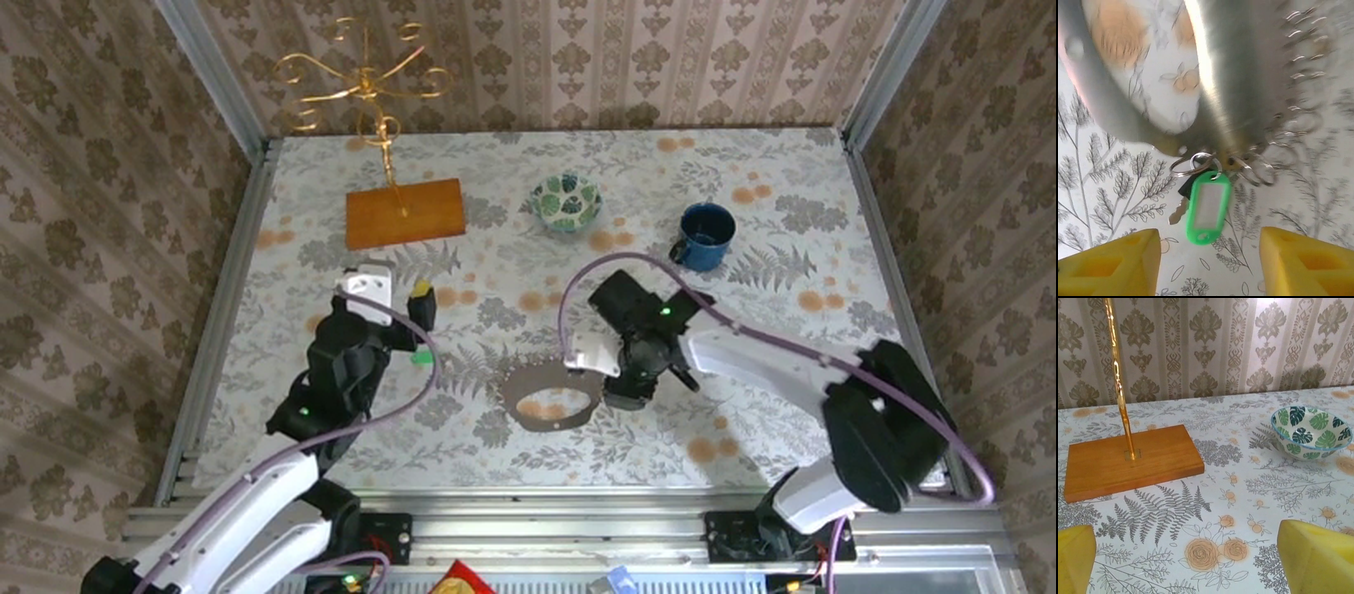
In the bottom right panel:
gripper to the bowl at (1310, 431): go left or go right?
right

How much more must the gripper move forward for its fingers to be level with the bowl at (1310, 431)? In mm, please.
around 336 millimeters

